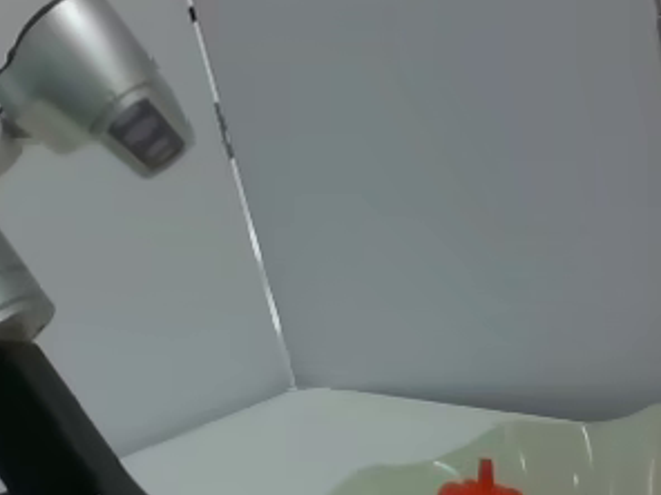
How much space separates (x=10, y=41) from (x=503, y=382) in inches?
15.76

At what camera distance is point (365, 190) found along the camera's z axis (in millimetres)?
906

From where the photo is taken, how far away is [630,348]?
764mm

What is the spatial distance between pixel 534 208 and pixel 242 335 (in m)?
0.304

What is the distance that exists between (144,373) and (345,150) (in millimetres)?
223

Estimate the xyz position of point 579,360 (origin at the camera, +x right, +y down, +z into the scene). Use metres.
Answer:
(0.144, 0.066, 0.796)

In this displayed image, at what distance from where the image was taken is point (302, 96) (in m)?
0.929

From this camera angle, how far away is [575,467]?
597 millimetres

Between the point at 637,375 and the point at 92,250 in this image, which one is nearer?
the point at 637,375

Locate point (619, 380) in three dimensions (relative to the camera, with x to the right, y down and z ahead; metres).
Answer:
(0.163, 0.076, 0.776)

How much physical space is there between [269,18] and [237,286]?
205 mm

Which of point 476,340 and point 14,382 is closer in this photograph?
point 14,382

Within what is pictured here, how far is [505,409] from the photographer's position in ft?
2.822

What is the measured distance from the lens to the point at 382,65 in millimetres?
859

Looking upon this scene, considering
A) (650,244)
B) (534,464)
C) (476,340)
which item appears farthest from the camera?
(476,340)

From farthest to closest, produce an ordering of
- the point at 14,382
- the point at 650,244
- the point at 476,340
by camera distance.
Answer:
the point at 476,340
the point at 650,244
the point at 14,382

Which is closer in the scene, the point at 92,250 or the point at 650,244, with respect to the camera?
the point at 650,244

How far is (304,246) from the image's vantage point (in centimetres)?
98.0

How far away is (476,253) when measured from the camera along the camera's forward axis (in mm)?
841

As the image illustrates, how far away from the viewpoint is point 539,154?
0.778 metres

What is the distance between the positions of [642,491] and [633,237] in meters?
0.197

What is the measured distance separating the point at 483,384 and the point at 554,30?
9.48 inches

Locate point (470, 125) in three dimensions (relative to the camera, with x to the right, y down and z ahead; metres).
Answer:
(0.082, -0.072, 0.814)
